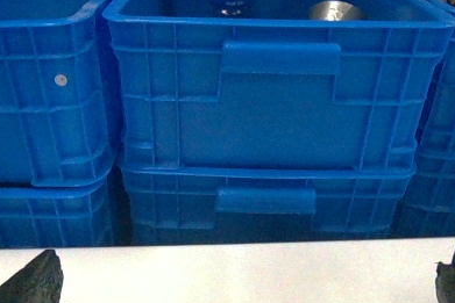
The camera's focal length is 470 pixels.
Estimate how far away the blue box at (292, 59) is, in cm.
42.8
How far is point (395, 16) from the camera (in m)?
0.524
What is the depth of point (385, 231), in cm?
53.2
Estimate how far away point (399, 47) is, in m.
0.416
